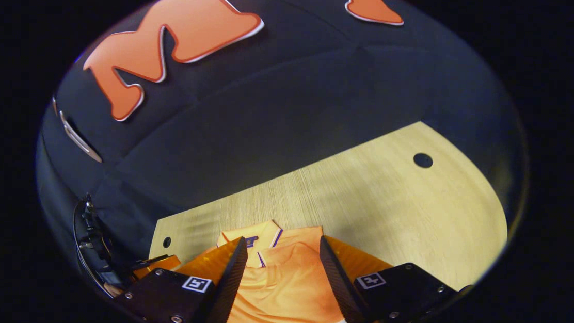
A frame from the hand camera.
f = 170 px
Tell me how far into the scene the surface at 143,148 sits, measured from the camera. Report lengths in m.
I'd say 0.282 metres.
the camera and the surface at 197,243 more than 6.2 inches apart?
Yes
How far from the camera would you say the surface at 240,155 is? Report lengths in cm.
The surface at 240,155 sits about 36.7 centimetres away.
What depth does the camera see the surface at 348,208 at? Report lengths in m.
Depth: 0.305 metres.
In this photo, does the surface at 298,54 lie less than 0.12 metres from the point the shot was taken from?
No
